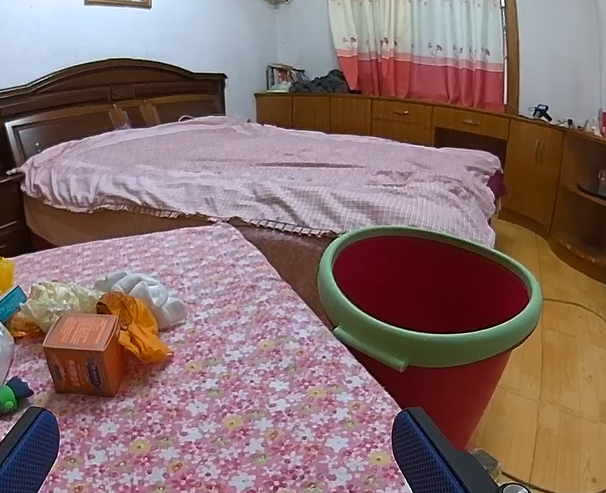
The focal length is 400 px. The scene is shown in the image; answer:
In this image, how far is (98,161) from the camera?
1.63 m

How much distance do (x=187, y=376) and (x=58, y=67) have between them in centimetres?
242.3

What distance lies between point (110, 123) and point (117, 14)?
820 mm

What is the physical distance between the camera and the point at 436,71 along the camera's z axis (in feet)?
9.98

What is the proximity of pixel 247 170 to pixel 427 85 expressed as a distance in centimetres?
243.8

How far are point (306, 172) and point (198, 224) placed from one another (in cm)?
44.0

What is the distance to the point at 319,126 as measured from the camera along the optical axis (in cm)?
338.0

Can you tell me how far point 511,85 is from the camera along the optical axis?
2.77m

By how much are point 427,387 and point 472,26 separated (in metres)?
3.41

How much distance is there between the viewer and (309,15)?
3.43 m

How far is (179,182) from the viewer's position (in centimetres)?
119.4

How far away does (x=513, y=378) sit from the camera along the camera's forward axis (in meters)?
1.12

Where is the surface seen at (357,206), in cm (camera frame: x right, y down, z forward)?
(12.8, -9.4, 91.2)

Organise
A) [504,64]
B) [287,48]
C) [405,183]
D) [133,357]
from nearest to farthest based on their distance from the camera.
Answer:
[133,357] < [405,183] < [504,64] < [287,48]

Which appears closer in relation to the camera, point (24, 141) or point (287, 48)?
point (24, 141)

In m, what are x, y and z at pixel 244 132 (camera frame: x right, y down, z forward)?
(-0.356, -0.745, 2.502)

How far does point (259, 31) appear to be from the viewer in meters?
3.48

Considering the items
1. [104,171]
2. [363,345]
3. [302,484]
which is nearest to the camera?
[302,484]

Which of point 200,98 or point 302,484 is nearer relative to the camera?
point 302,484

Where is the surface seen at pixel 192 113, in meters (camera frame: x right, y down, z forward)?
(-0.788, -1.018, 2.799)

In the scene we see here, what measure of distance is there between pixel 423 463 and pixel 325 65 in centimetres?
387.2

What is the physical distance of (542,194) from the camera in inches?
95.53

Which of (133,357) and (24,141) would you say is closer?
(133,357)
